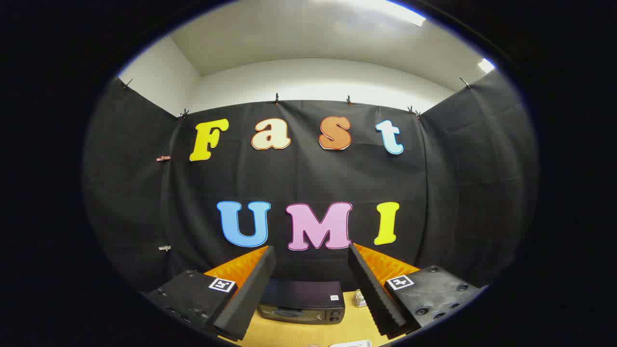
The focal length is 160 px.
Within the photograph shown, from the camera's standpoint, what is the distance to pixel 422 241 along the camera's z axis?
0.80m

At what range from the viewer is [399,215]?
2.713ft

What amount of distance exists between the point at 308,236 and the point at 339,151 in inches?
23.03

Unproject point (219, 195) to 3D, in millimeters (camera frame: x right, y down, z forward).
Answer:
(-560, 133, 805)

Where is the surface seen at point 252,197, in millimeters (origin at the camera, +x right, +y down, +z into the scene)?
(-335, 139, 816)

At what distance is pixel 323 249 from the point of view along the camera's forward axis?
76.2cm

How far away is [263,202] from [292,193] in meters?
0.17

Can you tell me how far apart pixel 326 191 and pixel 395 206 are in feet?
1.46

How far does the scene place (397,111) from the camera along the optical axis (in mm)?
1034

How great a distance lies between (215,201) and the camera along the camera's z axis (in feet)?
2.60

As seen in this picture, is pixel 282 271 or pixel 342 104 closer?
pixel 282 271

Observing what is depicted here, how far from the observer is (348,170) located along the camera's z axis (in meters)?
0.88

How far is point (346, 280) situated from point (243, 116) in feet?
4.60

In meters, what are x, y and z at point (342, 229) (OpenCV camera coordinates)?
(0.163, 0.332, 0.792)

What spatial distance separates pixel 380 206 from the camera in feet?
2.74

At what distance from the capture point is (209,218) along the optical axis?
0.77 m

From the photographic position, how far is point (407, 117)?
102.7cm

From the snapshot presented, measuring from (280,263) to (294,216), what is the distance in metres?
0.34

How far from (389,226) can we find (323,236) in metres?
0.41
